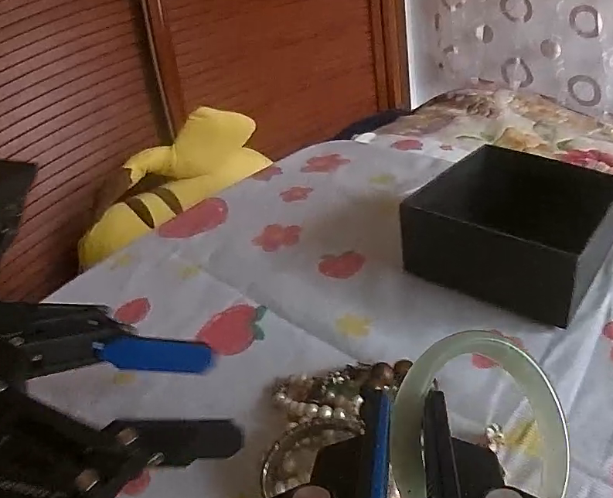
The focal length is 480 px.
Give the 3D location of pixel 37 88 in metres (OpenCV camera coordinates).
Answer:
(-0.507, -0.296, 0.741)

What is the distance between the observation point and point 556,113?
1.250 metres

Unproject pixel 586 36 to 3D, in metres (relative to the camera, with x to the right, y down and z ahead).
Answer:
(1.132, -0.948, 1.632)

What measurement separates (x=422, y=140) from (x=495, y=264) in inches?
36.73

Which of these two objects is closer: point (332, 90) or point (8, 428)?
point (8, 428)

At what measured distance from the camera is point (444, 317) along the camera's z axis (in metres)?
0.295

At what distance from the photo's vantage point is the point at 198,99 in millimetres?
970

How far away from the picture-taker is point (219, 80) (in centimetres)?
99.8

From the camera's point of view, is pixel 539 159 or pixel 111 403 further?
pixel 539 159

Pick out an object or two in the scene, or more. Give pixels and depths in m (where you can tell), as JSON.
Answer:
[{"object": "pale green jade bangle", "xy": [479, 343]}, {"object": "open black box", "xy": [514, 230]}, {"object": "yellow plush toy", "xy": [176, 185], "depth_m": 0.792}]

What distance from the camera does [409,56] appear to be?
2.316 m

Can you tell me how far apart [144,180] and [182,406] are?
605 millimetres

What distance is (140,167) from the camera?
0.736 meters

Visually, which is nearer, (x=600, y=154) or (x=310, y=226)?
(x=310, y=226)

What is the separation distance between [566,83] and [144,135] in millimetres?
1782

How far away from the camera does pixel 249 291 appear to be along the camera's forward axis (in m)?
0.360

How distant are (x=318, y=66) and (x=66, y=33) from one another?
66.5 cm

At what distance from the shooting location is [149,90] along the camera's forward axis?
91.4cm
